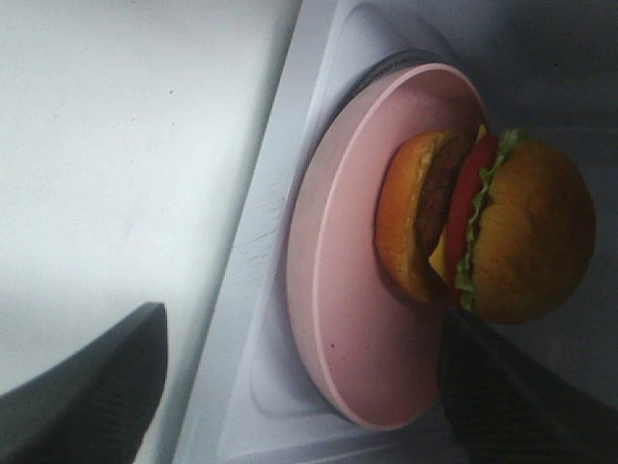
Prompt: Depth reading at the spot at (449, 442) (centimeters)? Answer in a sentence.
Response: The distance between the lens and the spot at (449, 442) is 33.4 cm.

Prompt: Say which is more distant from the camera: the burger at (492, 227) or the spot at (27, 133). Answer in a sentence.
Response: Of the burger at (492, 227) and the spot at (27, 133), the one sitting further away is the burger at (492, 227).

Prompt: What's the 3D distance the spot at (295, 135) to the burger at (492, 227) (centimeters)? Answer in a sentence.
Response: A string stretched from the spot at (295, 135) to the burger at (492, 227) would measure 10.9 cm.

Prompt: Which is more close to camera, the spot at (295, 135) or the spot at (67, 151)? Answer in a sentence.
Response: Looking at the spot at (295, 135) and the spot at (67, 151), the camera sits closer to the spot at (67, 151).

Prompt: Report the depth value at the spot at (450, 362). (Unit: centimeters) Answer in a sentence.
Response: The spot at (450, 362) sits 11.7 cm from the camera.

